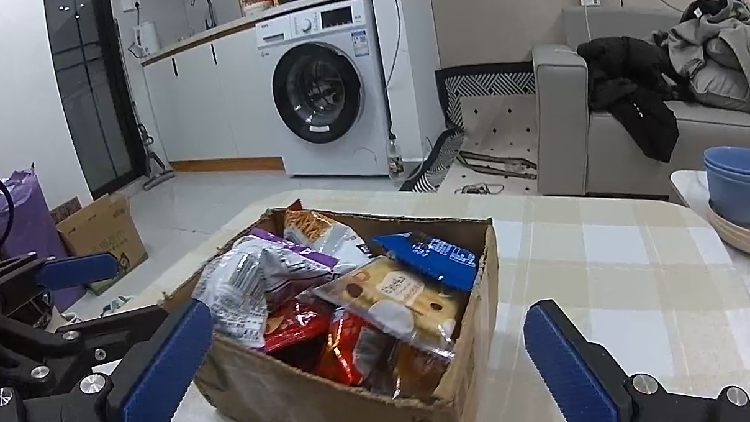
If a person carried the cardboard box @ (103, 225) to the red chip bag @ (356, 346), would they be moving it farther from the camera or closer to the camera? Answer: closer
Keeping the blue packet @ (424, 253) where it is, which way must the cardboard box @ (103, 225) be moved to reach it, right or left? Answer: right
In the image, should the red chip bag @ (356, 346) move up or down to reach the blue packet @ (424, 253)? Answer: up
The cardboard box @ (103, 225) is where the red chip bag @ (356, 346) has to end up. Which way does it move, left or right? Answer: left
The blue packet @ (424, 253) stays put; to reach it, must the cardboard box @ (103, 225) move farther from the camera or closer to it? Answer: closer
